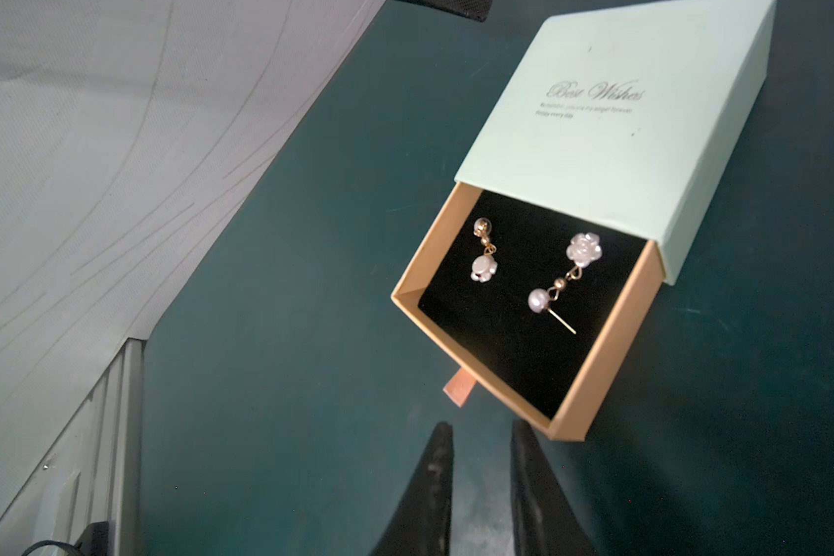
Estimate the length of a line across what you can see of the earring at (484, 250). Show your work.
Actual size ≈ 2.8 cm
Edges: (483, 282), (487, 219)
Size in pixels = √((487 − 483)² + (282 − 219)²) = 63 px
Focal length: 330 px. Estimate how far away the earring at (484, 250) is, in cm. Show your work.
Distance from the camera = focal length × actual size / size in pixels = 330 × 2.8 / 63 = 14.7 cm
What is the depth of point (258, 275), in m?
0.307
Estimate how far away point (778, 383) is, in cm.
9.9
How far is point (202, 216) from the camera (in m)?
0.406
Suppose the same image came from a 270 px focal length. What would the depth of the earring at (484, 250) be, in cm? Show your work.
Distance from the camera = focal length × actual size / size in pixels = 270 × 2.8 / 63 = 12.0 cm
